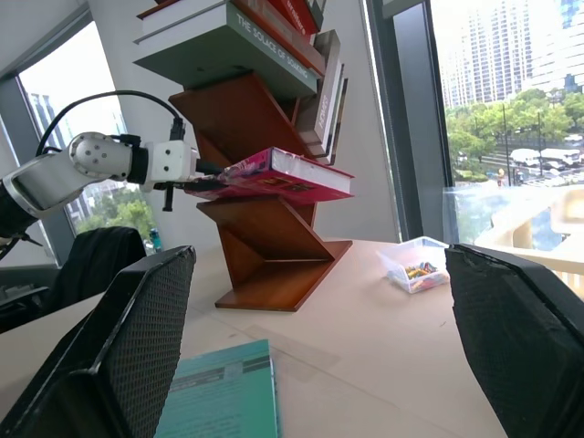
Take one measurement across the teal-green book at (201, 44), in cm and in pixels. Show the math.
Actual span ≈ 18.7 cm
Opposite edges: (143, 37), (291, 55)
Span in the image = √((291 − 143)² + (55 − 37)²) = 149 px
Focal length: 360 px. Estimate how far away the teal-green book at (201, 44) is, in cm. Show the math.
Distance = focal length × actual span / span in the image = 360 × 18.7 / 149 = 45.2 cm
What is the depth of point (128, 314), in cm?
6.5
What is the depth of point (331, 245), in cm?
76.4
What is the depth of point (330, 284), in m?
0.59
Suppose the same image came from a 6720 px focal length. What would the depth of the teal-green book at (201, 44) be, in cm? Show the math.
Distance = focal length × actual span / span in the image = 6720 × 18.7 / 149 = 843.4 cm
